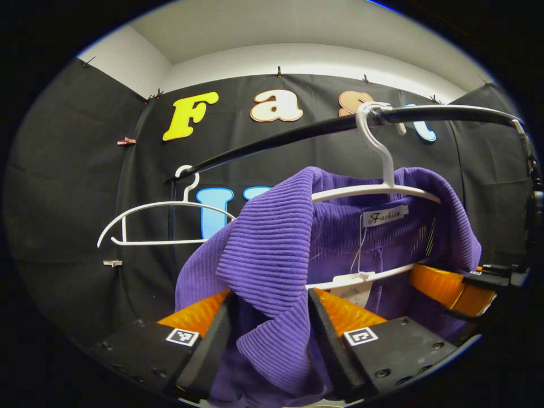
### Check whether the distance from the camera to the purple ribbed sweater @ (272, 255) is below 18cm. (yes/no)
yes

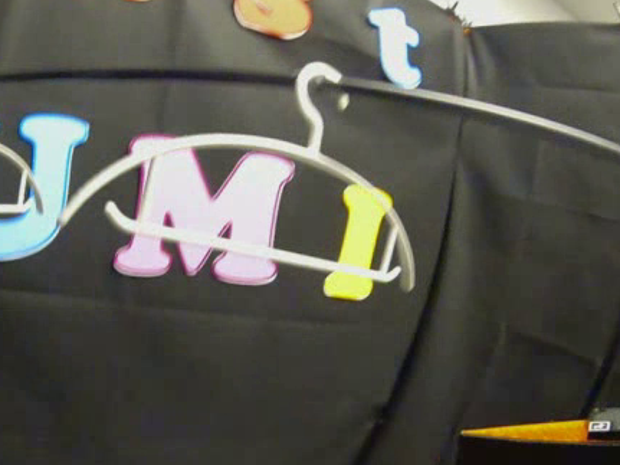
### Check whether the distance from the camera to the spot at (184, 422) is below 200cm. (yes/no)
yes

